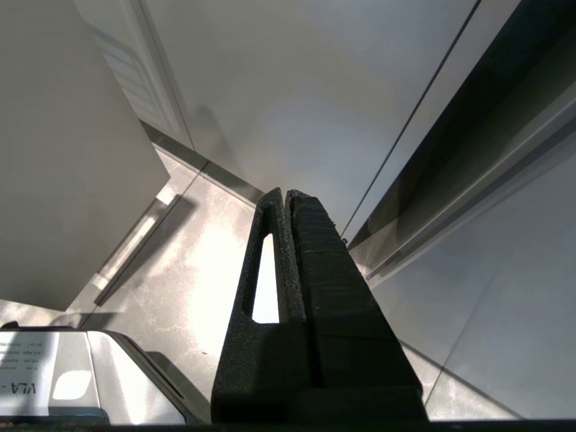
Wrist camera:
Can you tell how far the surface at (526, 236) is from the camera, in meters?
Approx. 0.28 meters
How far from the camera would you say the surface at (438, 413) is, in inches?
Approx. 29 inches
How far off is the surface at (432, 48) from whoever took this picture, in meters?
Approx. 0.29 meters
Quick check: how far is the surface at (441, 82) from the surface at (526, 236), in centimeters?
Approx. 13 centimeters
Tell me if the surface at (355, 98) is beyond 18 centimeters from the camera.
Yep
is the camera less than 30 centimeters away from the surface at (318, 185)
Nope
